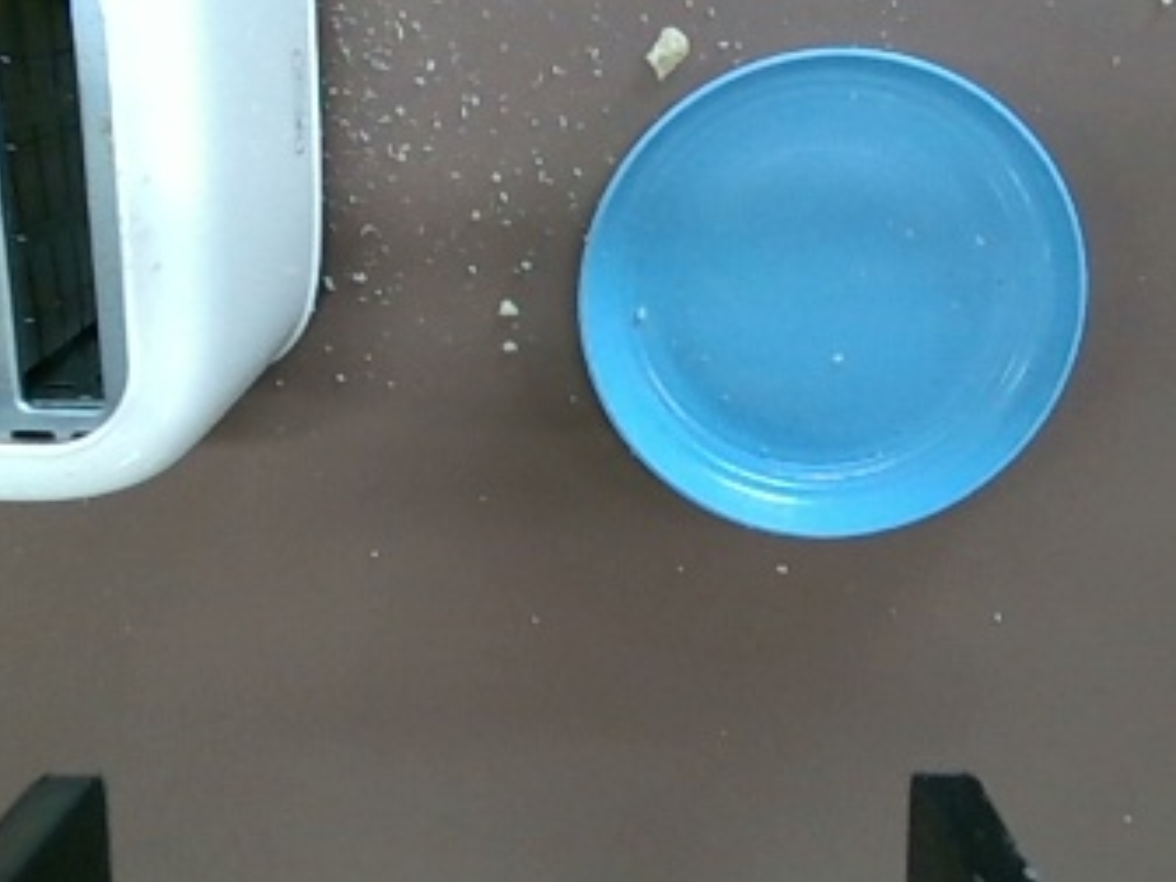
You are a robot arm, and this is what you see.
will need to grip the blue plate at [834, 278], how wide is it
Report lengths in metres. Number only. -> 0.195
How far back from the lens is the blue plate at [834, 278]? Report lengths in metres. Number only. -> 0.543
